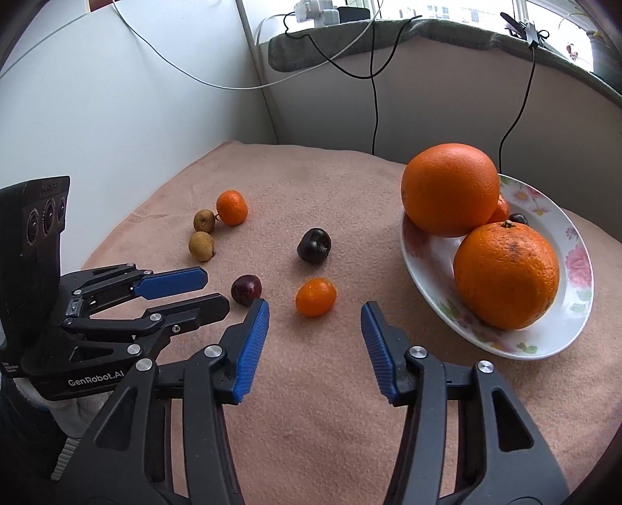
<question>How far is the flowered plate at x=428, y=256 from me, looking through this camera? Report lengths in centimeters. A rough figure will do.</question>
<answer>About 15 cm</answer>
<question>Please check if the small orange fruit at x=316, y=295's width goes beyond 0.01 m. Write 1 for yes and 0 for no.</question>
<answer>1</answer>
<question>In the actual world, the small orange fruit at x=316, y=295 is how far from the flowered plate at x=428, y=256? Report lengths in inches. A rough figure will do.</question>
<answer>About 3 in</answer>
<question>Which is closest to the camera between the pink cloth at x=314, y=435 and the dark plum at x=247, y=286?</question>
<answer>The pink cloth</answer>
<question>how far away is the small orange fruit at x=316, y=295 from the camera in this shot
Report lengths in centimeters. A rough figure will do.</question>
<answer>About 15 cm</answer>
